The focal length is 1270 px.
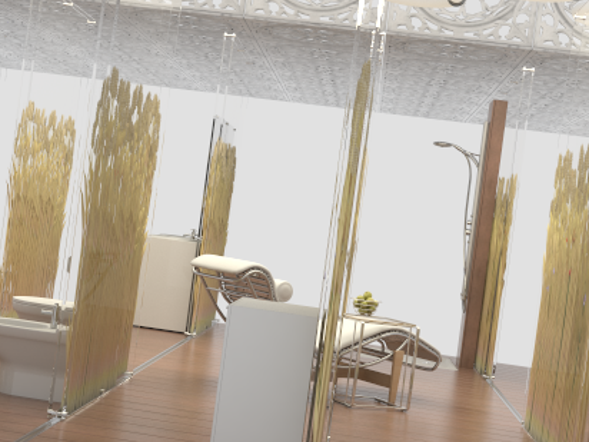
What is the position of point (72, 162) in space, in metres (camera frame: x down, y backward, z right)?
(-0.50, -10.77, -1.91)

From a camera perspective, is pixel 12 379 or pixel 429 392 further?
pixel 429 392

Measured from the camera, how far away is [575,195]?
7.17 metres

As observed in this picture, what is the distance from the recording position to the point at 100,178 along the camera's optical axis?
240 inches

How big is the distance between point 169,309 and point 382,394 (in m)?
2.79

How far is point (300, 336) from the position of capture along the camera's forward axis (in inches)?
196

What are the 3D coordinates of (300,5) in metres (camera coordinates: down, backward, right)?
(-1.87, -11.02, 0.05)

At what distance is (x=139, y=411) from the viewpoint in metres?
6.60

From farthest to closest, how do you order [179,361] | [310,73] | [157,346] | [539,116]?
[539,116] → [310,73] → [157,346] → [179,361]

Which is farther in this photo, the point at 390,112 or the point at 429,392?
the point at 390,112

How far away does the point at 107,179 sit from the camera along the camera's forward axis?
626cm

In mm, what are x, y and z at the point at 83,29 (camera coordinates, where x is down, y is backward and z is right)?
(-1615, -10559, -1776)

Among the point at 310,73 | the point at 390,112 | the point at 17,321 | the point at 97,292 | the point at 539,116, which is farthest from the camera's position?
the point at 390,112

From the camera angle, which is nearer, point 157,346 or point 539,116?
point 157,346

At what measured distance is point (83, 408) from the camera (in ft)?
21.1

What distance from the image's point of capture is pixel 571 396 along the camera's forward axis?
6497mm

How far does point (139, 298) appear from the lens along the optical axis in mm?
7662

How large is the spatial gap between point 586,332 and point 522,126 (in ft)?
15.5

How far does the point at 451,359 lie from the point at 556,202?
447 centimetres

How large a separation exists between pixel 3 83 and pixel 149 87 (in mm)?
6027

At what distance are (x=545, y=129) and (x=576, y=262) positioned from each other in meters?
11.1

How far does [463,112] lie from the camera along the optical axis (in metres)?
16.8

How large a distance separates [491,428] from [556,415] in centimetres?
105
